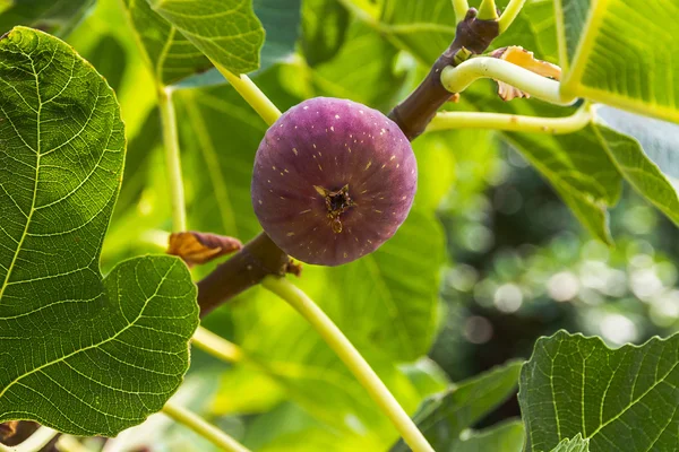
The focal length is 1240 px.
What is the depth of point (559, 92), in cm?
31.4
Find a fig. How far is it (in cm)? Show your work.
Location: (333, 181)
Edge pixels: (281, 249), (383, 114)
Size in pixels = √((383 − 281)² + (249 − 114)²) = 169 px
Physical size ≈ 4.4 cm
Distance from the camera = focal length × physical size ÷ size in pixels = 1240 × 4.4 ÷ 169 = 32.3 cm
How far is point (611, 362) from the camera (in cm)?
36.4
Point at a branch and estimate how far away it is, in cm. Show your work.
Location: (402, 114)
Edge pixels: (198, 290), (476, 19)
Size in pixels = √((476 − 198)² + (290 − 19)²) = 388 px
Physical size ≈ 11.1 cm
Distance from the camera = focal length × physical size ÷ size in pixels = 1240 × 11.1 ÷ 388 = 35.5 cm
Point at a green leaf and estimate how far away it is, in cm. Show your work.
Location: (564, 161)
Edge pixels: (482, 84), (611, 241)
Size in pixels = √((611 − 482)² + (241 − 84)²) = 203 px
Physical size ≈ 7.7 cm
Distance from the camera = focal length × physical size ÷ size in pixels = 1240 × 7.7 ÷ 203 = 47.0 cm
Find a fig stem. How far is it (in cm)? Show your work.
Location: (512, 122)
Edge pixels: (430, 122), (590, 122)
Size in pixels = 590 − 430 = 160 px
Physical size ≈ 4.9 cm
Distance from the camera = focal length × physical size ÷ size in pixels = 1240 × 4.9 ÷ 160 = 38.0 cm
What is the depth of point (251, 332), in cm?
61.5
